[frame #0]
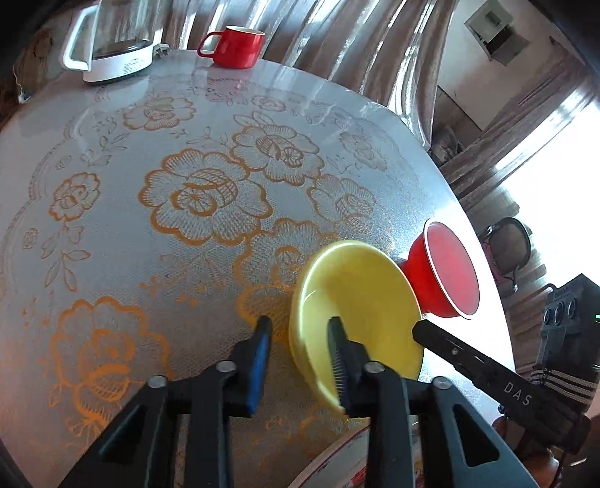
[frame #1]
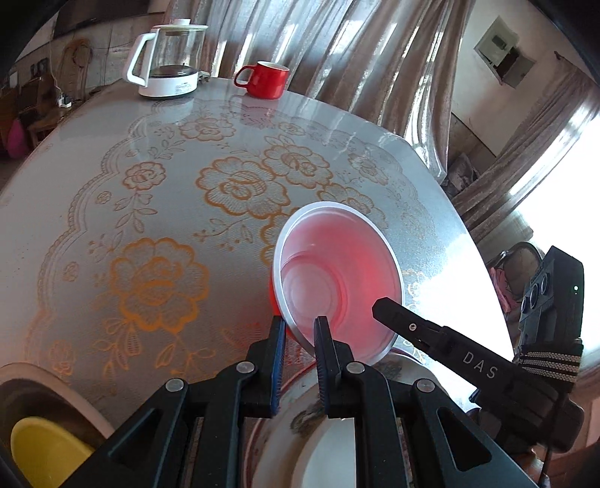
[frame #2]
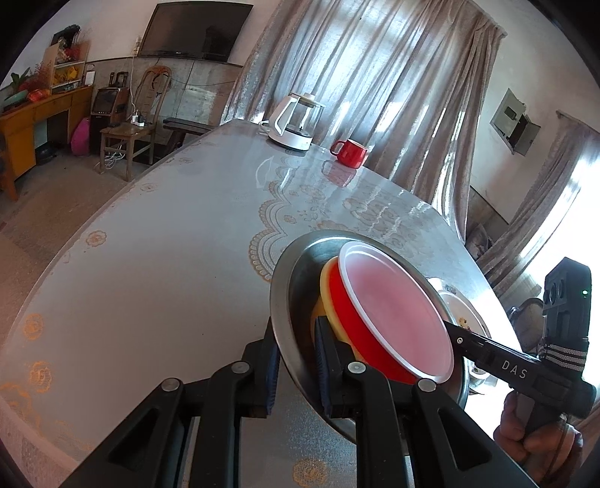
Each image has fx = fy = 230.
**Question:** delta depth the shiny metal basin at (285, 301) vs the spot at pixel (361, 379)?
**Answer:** Approx. 4.3cm.

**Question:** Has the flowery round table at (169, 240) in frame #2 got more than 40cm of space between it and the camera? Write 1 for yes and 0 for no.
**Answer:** 0

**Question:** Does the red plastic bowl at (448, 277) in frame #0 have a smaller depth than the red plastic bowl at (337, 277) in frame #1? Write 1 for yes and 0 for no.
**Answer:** 0

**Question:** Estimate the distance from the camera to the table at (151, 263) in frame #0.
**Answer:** Approx. 13.3cm.

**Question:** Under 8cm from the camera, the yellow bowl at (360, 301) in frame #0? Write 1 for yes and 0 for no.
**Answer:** 0

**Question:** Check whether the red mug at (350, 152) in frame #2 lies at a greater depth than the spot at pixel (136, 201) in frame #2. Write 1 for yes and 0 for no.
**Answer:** 1

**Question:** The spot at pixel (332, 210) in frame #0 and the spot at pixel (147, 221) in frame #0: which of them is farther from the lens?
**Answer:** The spot at pixel (332, 210) in frame #0.

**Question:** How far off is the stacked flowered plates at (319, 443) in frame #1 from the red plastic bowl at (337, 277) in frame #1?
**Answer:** Approx. 13.1cm.

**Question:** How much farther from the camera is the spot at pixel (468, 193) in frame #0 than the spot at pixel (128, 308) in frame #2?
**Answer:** 159.3cm.

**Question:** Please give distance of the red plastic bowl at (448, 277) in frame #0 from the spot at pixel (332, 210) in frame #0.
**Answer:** Approx. 15.9cm.

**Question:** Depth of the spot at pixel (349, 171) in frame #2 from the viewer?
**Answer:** Approx. 68.0cm.

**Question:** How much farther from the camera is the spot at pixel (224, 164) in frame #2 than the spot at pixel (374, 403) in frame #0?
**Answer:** 32.5cm.

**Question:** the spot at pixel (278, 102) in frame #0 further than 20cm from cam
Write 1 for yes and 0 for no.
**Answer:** 1

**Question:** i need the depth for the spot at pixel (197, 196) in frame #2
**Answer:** Approx. 28.7cm.

